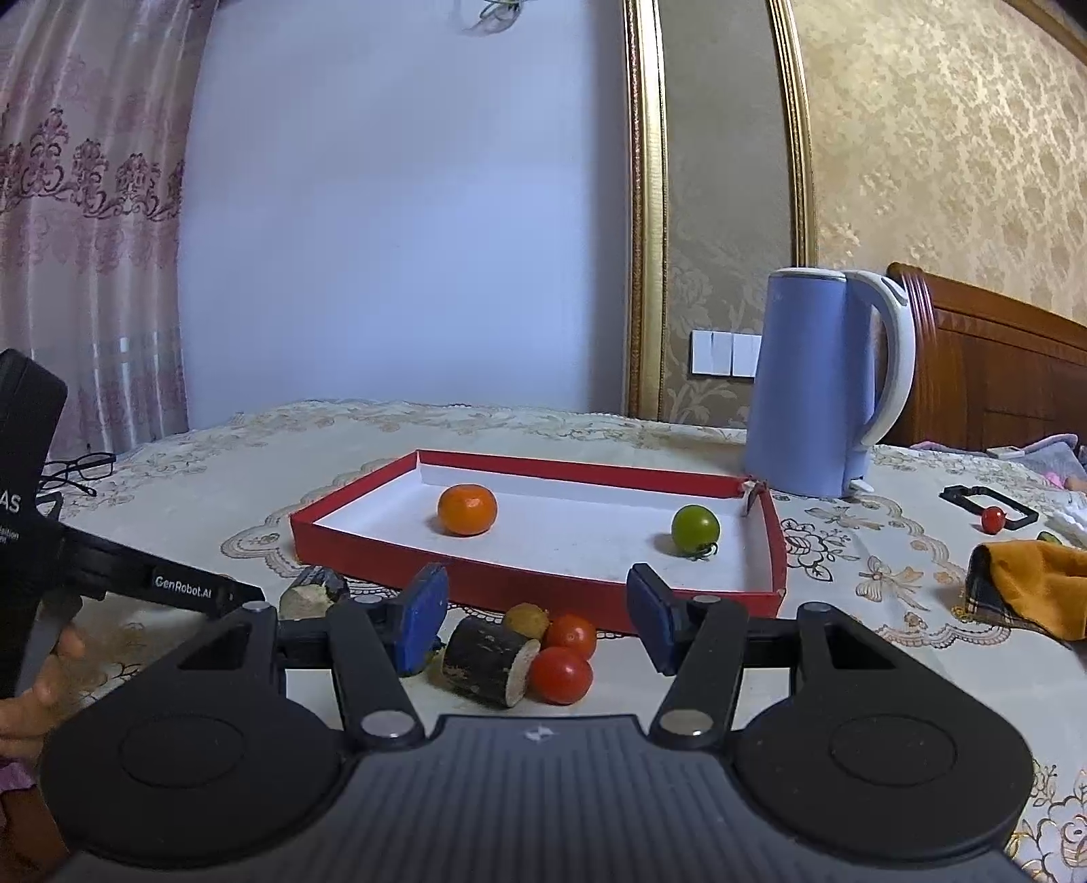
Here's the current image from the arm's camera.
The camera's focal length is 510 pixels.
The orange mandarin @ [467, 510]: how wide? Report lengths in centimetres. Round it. 5 centimetres
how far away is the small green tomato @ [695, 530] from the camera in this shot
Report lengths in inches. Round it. 13 inches
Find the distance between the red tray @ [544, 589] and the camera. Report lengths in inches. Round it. 10 inches
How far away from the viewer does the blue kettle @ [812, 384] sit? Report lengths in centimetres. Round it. 45 centimetres
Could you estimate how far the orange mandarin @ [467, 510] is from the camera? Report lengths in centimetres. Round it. 37 centimetres
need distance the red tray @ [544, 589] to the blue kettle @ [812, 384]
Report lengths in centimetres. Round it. 35 centimetres
